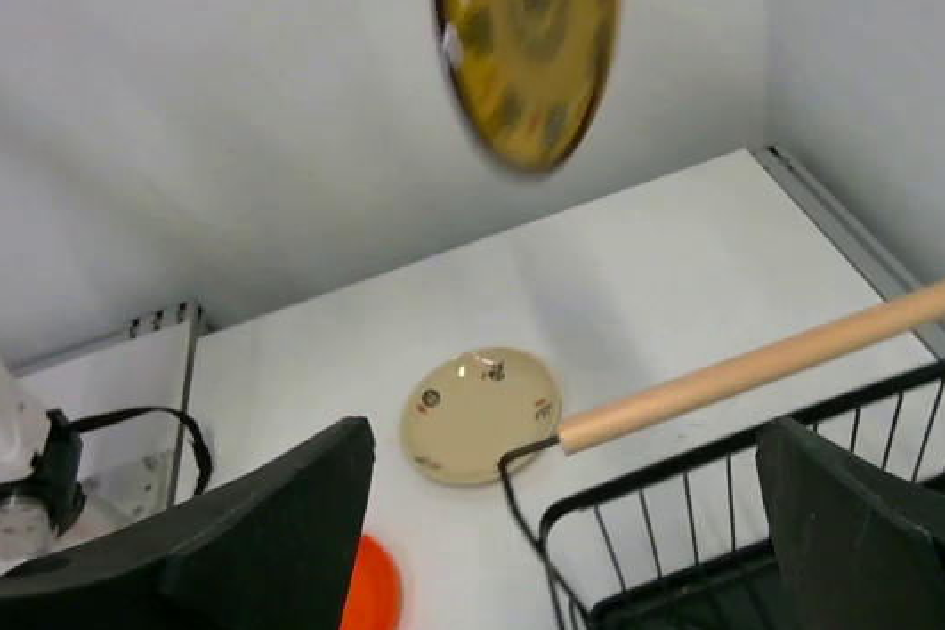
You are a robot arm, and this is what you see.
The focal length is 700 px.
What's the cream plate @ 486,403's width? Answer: ~15 centimetres
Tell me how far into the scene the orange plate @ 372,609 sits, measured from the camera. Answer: ~54 centimetres
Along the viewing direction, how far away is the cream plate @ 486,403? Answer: ~67 centimetres
